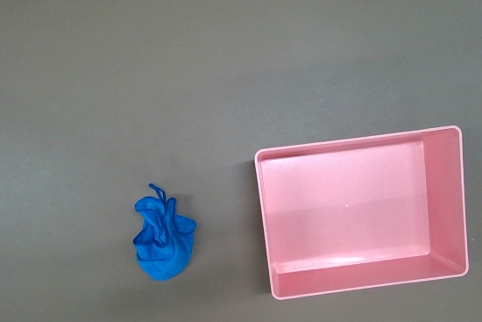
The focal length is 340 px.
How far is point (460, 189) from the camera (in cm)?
53.5
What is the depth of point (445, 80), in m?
0.60
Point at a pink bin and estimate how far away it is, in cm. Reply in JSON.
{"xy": [365, 212], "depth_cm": 62.7}
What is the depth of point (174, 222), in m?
0.61
